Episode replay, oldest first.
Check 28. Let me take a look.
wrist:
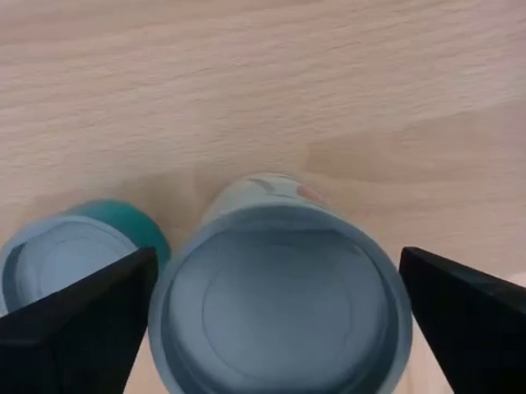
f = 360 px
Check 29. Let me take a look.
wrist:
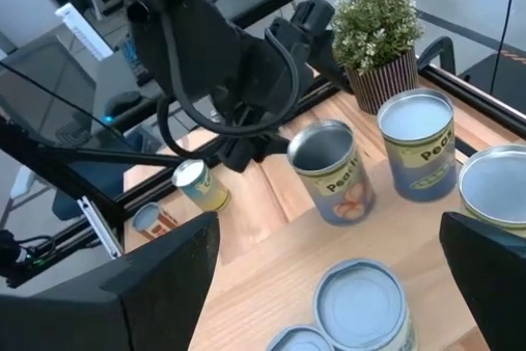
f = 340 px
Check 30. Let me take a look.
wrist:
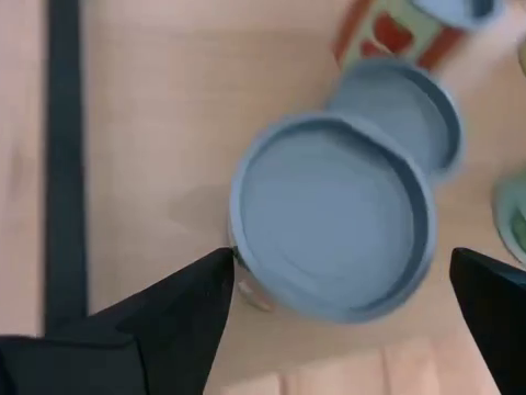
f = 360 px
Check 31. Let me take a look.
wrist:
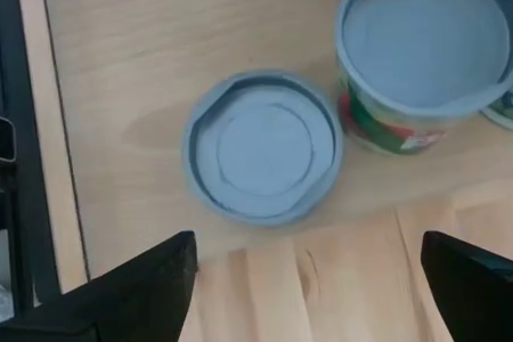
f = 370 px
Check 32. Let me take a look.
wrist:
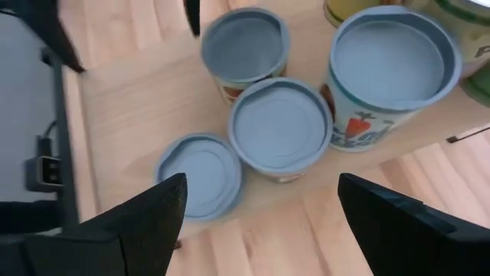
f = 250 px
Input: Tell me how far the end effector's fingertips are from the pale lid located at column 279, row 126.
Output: The pale lid located at column 279, row 126 is 60 mm away.
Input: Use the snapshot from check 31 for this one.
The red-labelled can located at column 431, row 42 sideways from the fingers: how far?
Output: 42 mm to the right to line up with the red-labelled can located at column 431, row 42.
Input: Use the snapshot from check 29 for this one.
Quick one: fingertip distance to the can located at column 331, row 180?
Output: 216 mm in a straight line.
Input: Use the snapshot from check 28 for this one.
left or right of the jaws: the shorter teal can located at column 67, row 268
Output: I'd say left.
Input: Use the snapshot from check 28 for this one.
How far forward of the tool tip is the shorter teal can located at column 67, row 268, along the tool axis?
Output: The shorter teal can located at column 67, row 268 is 28 mm ahead.
